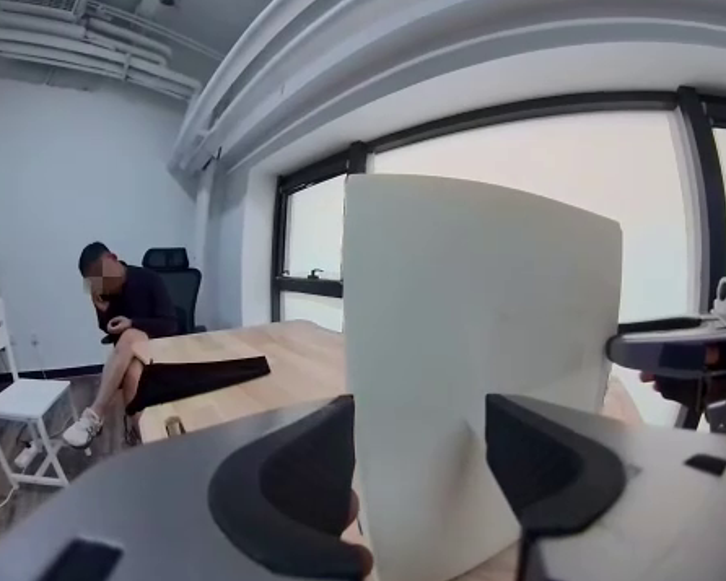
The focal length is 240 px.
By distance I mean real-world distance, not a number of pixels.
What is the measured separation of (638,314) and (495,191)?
3.479 feet

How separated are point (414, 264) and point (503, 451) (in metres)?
0.085

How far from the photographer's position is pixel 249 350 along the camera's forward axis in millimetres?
838

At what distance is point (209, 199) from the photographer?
7.237ft

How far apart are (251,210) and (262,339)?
1.346 meters

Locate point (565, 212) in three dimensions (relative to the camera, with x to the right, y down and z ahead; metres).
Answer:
(0.128, -0.050, 0.118)

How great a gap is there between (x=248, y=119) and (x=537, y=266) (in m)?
2.053

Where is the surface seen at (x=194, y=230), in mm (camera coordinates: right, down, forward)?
(-1690, -560, 2270)

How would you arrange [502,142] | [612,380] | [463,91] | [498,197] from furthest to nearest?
[502,142], [463,91], [612,380], [498,197]

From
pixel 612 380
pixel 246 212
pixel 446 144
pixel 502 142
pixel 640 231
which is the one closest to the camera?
pixel 612 380

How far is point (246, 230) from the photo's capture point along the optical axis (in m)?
1.910

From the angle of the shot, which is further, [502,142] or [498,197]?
[502,142]

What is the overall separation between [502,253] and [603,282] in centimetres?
12.3

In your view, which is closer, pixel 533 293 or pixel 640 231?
pixel 533 293

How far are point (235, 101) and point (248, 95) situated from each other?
163 millimetres

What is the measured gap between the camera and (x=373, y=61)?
0.922 metres

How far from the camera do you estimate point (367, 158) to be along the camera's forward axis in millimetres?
1393

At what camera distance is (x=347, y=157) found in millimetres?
1476

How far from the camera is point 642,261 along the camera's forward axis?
21.32 inches

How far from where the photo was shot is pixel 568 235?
12.1 cm

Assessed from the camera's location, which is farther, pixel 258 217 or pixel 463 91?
pixel 258 217

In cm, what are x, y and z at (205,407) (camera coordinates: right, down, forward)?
(-32.9, 23.8, 46.3)

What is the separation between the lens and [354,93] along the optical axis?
3.456ft
